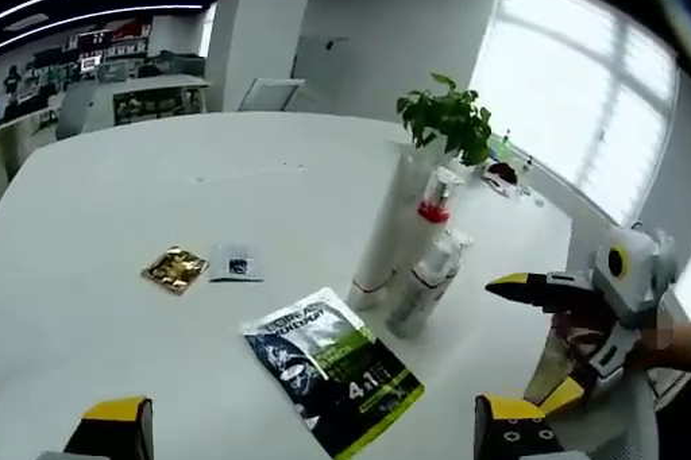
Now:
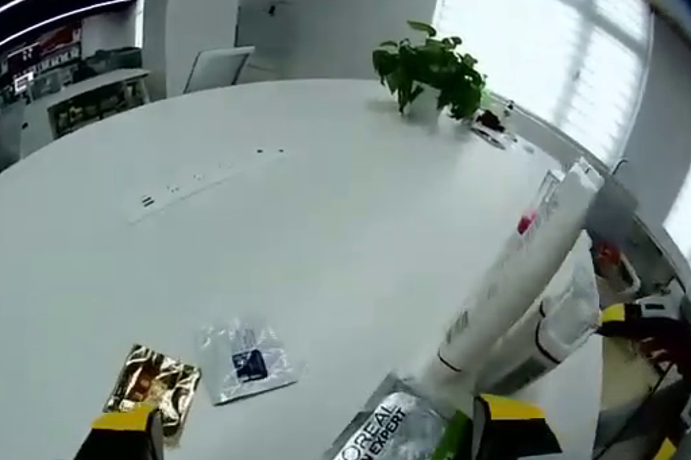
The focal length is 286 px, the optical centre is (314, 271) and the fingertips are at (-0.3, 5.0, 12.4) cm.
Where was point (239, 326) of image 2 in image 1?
[240, 246]
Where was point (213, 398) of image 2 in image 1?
[211, 277]
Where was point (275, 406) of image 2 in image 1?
[245, 288]
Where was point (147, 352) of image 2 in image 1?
[179, 250]
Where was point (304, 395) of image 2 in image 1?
[264, 289]
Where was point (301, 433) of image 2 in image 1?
[254, 305]
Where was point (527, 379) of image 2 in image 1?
[412, 303]
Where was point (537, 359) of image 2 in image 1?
[415, 284]
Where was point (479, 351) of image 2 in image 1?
[378, 276]
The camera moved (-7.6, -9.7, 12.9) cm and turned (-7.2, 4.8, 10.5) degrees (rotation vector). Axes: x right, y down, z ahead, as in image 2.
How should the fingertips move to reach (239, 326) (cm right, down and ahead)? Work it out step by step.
Match in image 1: (240, 246)
Lens distortion: small
Corrected for the turn = (240, 246) rotated by (7.2, -4.8, -10.5) degrees = (206, 225)
Parallax in y = 225 - 326 = -101 px
Pixels from centre = 225 - 271 = -46 px
Depth = (focal length × move down - pixels from centre × move ahead) / parallax = (286 × (-9.7) - (-46) × 12.9) / (-101) = (-2774.2 - (-593.4)) / (-101) = -2180.8 / (-101) = 21.6 cm
Right of the camera ≈ -5.9 cm
Down from the camera ≈ 4.3 cm
Offset = (right, down, depth) - fingertips = (-5.9, 4.3, 21.6) - (-0.3, 5.0, 12.4) = (-5.6, -0.7, 9.2) cm
Between the fingers? no
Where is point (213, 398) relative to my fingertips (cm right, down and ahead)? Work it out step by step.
Match in image 1: (211, 277)
Lens distortion: too large to triangulate
Estimated depth ≈ 17.7 cm
Right of the camera ≈ -7.0 cm
Down from the camera ≈ 8.9 cm
Offset = (right, down, depth) - fingertips = (-7.0, 8.9, 17.7) - (-0.3, 5.0, 12.4) = (-6.7, 3.9, 5.3) cm
Between the fingers? no
